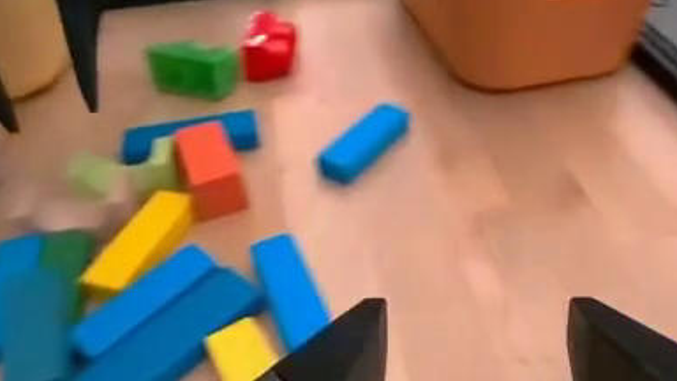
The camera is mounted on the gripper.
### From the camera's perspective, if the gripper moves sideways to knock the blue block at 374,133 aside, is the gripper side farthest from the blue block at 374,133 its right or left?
right

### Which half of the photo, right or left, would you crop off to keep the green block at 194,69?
right

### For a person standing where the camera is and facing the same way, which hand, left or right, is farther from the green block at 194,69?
right

